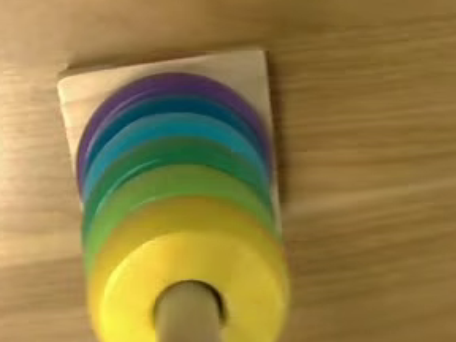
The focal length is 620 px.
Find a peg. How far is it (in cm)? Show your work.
Position in the image: (187, 328)
Opposite edges: (156, 328), (222, 324)
Size in pixels = √((222 - 156)² + (328 - 324)²) = 66 px
Real size ≈ 1.4 cm
Distance from the camera = focal length · real size / size in pixels = 620 · 1.4 / 66 = 13.2 cm
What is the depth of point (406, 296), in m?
0.314
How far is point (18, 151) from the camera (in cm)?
27.1
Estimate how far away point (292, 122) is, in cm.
27.9
